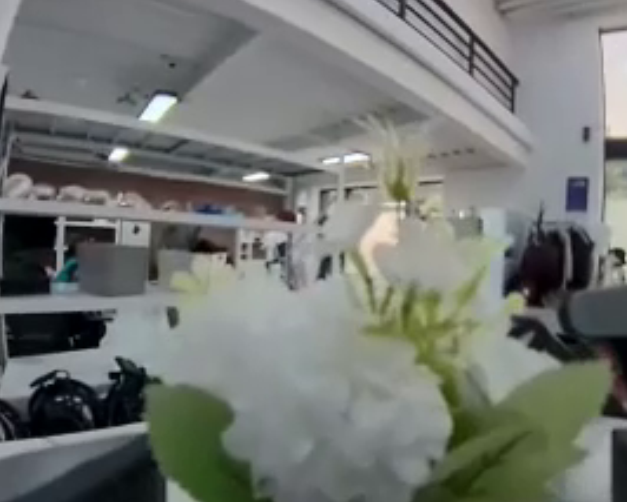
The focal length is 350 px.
**Please report the distance between the lens and the surface at (524, 88).**
Around 4.32 m.

**From where this photo was taken, how far away is the surface at (590, 67)?**
Around 3.61 m.

**Is the surface at (328, 156) nearer than 2 m to the camera or not?**
No.

**Guess how far the surface at (578, 102) is from the lens.**
Around 3.76 m.

**Give me the range from the camera to the surface at (472, 123).**
Around 3.36 m.

**Measure the straight-line distance from the surface at (524, 88) to the surface at (590, 67).**
Around 0.99 m.

**What is the distance between the surface at (352, 17) and the surface at (599, 206), measured point to point?**
Around 3.76 m.

